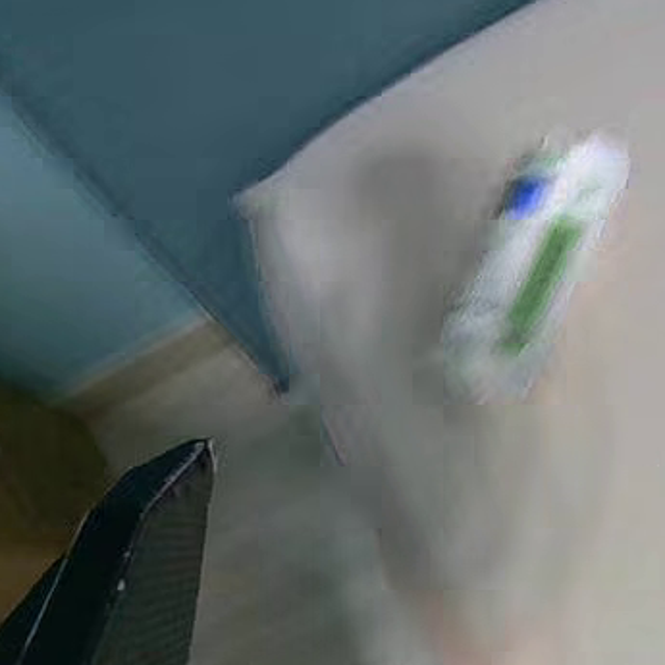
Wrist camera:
The estimated width of the white-and-green tube is 4.6 cm.
The white-and-green tube appears at a camera distance of 36.1 cm.
